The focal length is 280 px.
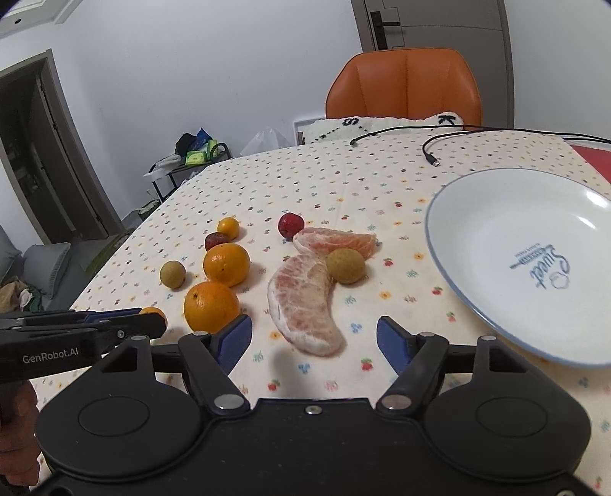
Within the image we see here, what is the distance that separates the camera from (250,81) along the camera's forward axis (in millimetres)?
1521

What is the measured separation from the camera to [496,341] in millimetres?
79

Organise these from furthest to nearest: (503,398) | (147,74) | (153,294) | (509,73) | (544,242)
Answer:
(147,74) > (509,73) > (153,294) > (544,242) > (503,398)

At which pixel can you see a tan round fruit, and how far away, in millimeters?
[346,266], 200 millimeters

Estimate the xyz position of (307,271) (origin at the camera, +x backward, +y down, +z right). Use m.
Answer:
(-0.211, 0.014, -0.005)

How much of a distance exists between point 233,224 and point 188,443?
0.27m

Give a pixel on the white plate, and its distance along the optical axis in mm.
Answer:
[496,228], 206 mm

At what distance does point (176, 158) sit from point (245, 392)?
199.9cm

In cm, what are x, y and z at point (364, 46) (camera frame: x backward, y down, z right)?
(-126.3, -113.9, 27.5)

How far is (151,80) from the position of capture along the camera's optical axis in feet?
5.12

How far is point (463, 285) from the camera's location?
0.15 meters

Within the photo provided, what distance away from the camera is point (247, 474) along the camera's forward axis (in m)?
0.04

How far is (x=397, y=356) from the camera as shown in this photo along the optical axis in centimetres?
10.4

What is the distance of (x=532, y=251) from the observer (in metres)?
0.18

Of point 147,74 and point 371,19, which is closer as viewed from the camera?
point 371,19

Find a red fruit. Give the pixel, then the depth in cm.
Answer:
[291, 225], 26.3 cm

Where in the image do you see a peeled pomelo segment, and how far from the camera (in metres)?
(302, 305), 0.185 metres

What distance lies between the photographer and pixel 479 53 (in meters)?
1.11

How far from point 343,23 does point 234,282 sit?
1.64 m

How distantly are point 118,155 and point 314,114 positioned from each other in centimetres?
183.6

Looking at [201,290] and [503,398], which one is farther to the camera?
[201,290]
